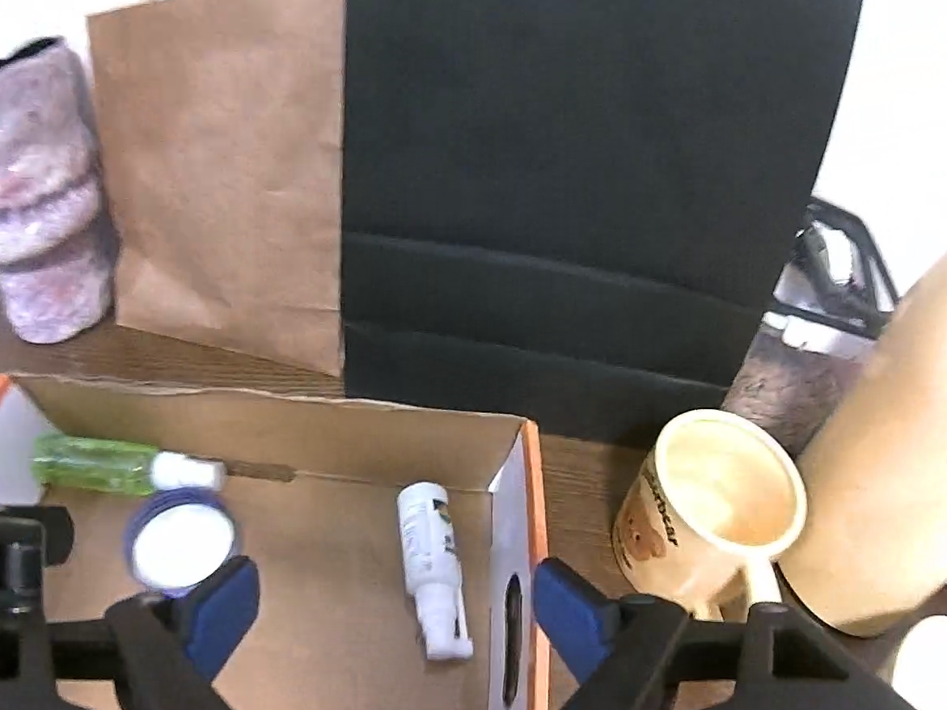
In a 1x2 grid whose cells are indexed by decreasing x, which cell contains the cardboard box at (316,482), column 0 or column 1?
Column 1

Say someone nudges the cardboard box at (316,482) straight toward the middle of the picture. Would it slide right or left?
Right

